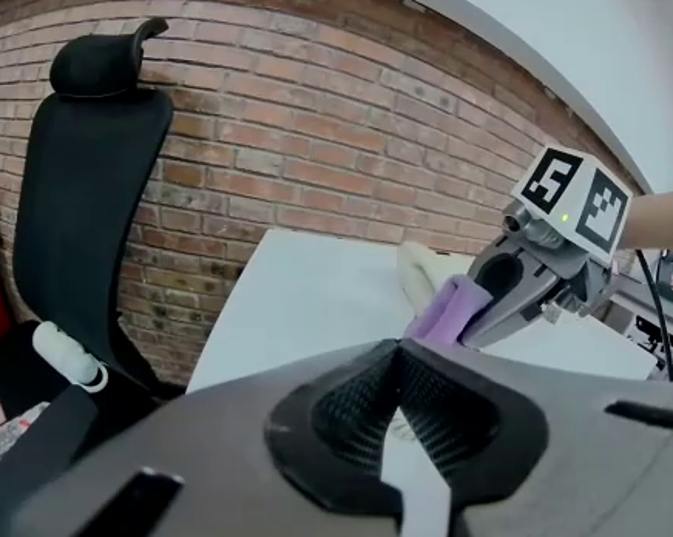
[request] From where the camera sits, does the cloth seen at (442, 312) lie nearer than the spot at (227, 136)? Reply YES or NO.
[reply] YES.
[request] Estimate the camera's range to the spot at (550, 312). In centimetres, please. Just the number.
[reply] 37.0
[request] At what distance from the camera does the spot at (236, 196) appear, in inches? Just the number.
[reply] 22.5
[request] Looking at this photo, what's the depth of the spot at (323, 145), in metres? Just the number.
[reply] 0.536
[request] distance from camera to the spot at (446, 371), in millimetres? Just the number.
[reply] 75
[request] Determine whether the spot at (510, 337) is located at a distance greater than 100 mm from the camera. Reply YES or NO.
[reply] YES.
